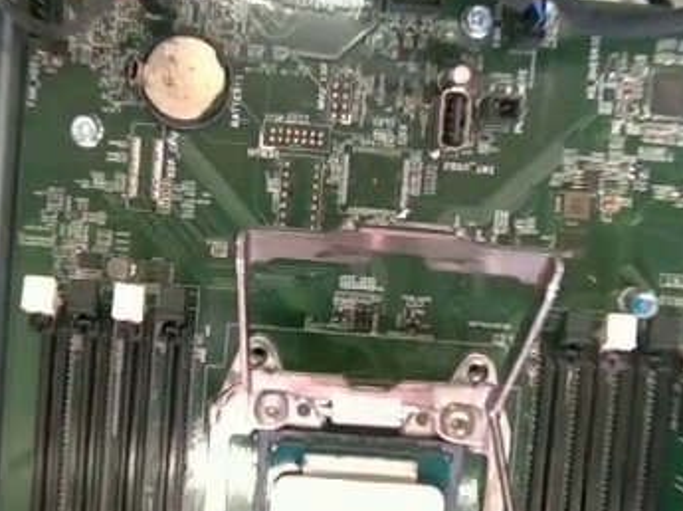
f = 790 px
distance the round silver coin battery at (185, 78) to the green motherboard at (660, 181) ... 12.4 centimeters
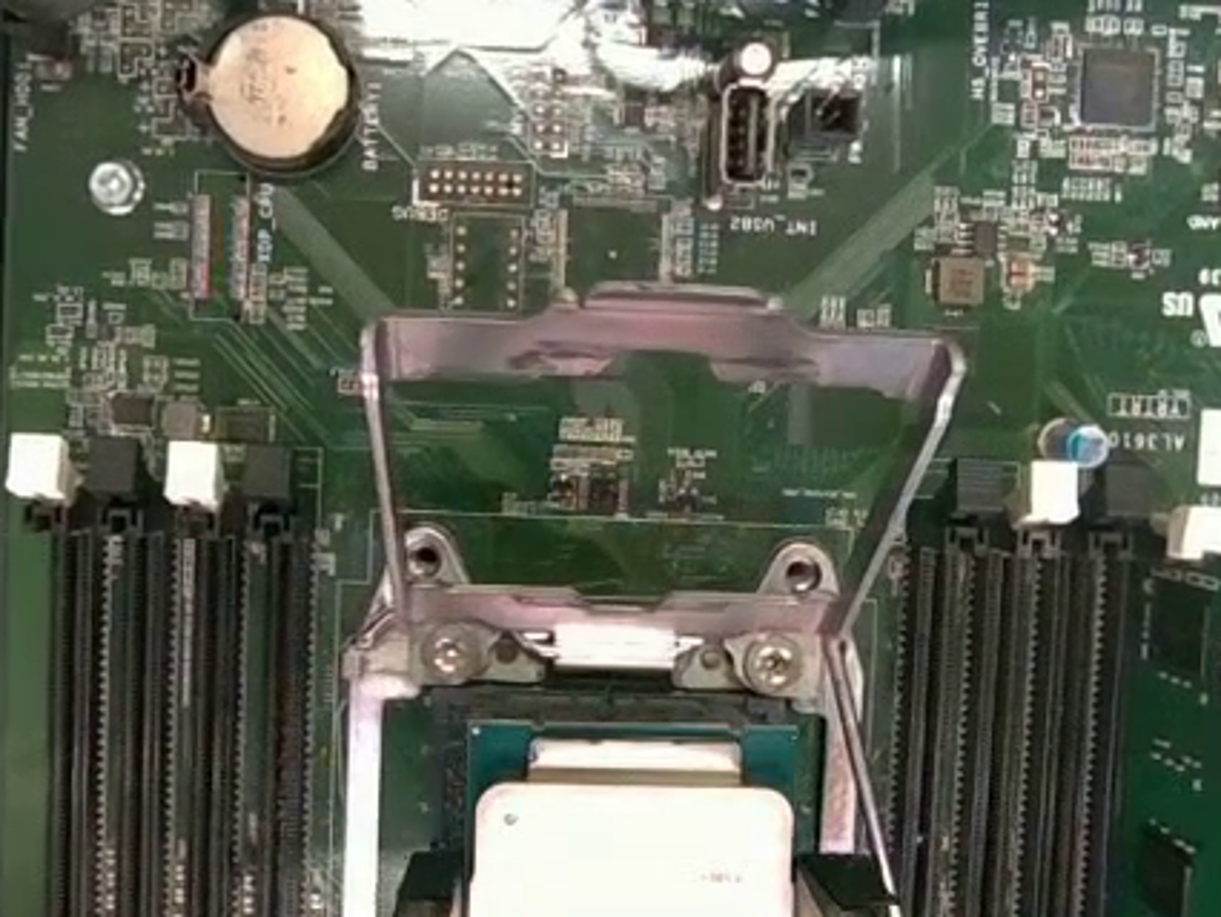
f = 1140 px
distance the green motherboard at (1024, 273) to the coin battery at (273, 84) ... 11.3 centimeters
